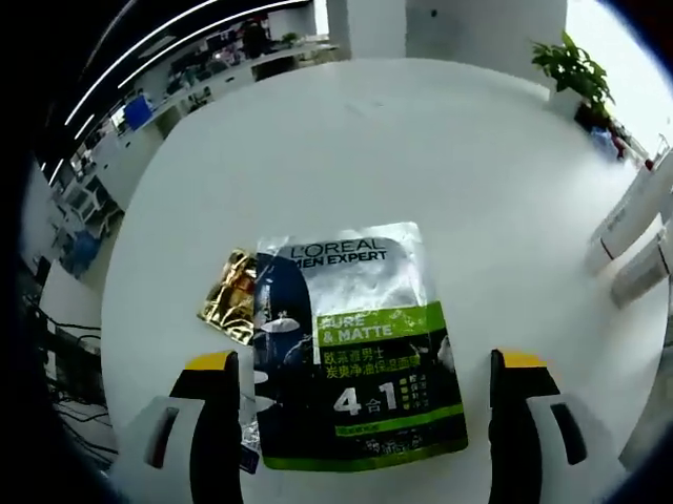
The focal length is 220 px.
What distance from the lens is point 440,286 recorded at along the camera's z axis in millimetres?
137

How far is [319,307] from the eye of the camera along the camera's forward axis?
130 mm

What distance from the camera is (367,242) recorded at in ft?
0.51

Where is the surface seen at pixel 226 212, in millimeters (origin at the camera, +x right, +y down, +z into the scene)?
(-127, -44, 184)

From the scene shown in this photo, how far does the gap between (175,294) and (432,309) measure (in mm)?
204

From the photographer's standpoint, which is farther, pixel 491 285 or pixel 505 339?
pixel 491 285

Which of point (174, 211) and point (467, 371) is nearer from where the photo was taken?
point (467, 371)

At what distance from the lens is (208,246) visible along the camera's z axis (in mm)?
165

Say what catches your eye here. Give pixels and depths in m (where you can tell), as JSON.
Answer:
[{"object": "round white table", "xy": [420, 137], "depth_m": 0.233}, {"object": "potted plant", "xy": [573, 69]}, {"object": "small gold foil sachet", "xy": [229, 307], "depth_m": 0.134}]

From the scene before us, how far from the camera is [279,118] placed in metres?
0.29

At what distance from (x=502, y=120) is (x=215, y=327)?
0.49 meters

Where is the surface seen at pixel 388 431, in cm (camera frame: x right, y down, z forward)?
(1.6, 9.3, 9.3)

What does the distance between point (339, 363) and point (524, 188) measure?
0.24 metres

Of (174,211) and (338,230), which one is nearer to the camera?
(338,230)

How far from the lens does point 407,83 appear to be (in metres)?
0.37

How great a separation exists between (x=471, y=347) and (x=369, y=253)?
0.297ft

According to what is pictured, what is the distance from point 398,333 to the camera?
0.12 meters

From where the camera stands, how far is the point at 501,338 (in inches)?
4.51
